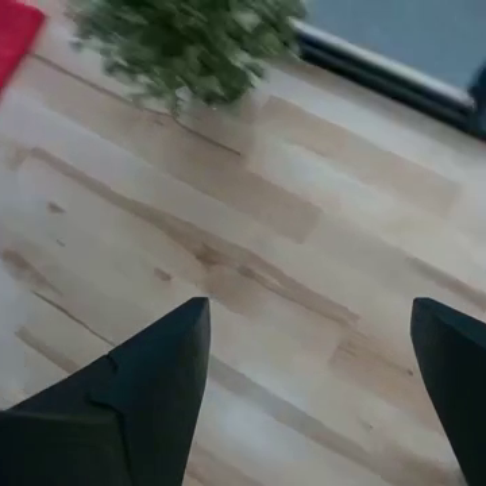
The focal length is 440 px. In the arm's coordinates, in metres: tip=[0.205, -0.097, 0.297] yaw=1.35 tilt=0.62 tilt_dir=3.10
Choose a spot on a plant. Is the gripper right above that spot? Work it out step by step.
Plant: at (180, 47)
Spot straight below the gripper: (333, 346)
Gap right in the image ~ -0.105 m
Gap up in the image ~ 0.213 m
Image right, in the arm's axes = (cos(yaw), sin(yaw)) = (cos(1.35), sin(1.35)) = (0.219, 0.976)
Image up, in the arm's axes = (-sin(yaw), cos(yaw)) = (-0.976, 0.219)
Move = gap right * image right + gap up * image up = -0.105 * (0.219, 0.976) + 0.213 * (-0.976, 0.219) = (-0.231, -0.056) m
Goal = tip + move = (0.205, -0.097) + (-0.231, -0.056) = (-0.026, -0.153) m
Length of the move = sqrt((-0.231)**2 + (-0.056)**2) = 0.238 m
Lined up (within 0.02 m)? 0.238 >= 0.02, so no
